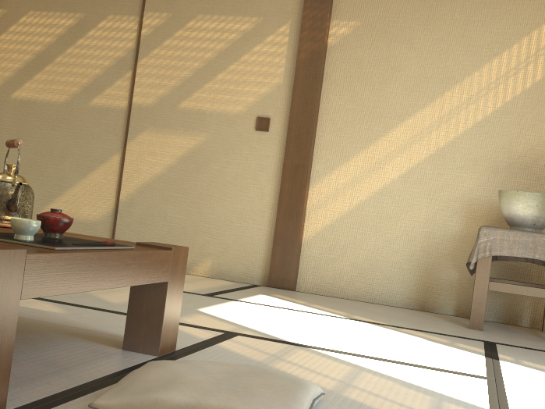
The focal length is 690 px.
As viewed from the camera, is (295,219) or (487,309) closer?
(487,309)

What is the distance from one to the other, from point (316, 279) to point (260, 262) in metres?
0.42

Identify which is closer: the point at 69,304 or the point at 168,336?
the point at 168,336

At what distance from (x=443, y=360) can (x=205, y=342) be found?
3.17ft

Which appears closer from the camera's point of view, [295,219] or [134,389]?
[134,389]

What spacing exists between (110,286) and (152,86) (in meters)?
3.61

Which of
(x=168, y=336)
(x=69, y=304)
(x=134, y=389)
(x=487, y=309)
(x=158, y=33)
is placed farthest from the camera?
(x=158, y=33)

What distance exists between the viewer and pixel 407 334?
11.1 feet

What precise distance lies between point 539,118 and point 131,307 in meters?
3.25

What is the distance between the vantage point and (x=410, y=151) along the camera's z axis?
184 inches

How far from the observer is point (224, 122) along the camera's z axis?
200 inches

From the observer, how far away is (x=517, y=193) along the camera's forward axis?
3940 millimetres

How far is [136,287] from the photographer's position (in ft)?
7.33

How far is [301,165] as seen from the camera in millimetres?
4816

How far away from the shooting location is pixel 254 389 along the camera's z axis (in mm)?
1609

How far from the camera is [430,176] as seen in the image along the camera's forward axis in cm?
464

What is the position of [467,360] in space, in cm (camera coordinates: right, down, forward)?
(81, 65, 284)

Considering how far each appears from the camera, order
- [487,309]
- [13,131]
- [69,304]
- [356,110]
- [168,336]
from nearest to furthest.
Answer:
1. [168,336]
2. [69,304]
3. [487,309]
4. [356,110]
5. [13,131]

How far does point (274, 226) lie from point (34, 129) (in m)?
2.14

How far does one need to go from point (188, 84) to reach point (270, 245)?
1.36 metres

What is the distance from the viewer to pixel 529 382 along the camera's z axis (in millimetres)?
2522

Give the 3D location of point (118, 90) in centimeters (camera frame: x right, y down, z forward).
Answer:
(-118, -88, 537)

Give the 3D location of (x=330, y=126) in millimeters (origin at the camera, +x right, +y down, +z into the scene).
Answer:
(405, -544, 4851)
